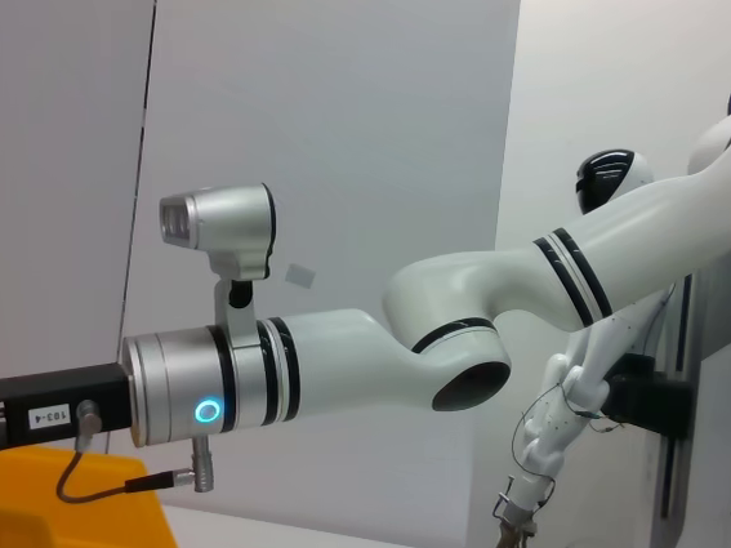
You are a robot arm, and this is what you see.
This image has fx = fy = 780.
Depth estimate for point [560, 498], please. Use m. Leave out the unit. 2.460
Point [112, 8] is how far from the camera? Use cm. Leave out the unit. 85.1
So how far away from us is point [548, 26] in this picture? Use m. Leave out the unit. 2.518
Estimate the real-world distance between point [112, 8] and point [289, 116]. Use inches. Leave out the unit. 8.8
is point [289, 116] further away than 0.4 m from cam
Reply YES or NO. YES
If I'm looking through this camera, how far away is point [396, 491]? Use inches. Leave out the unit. 32.4
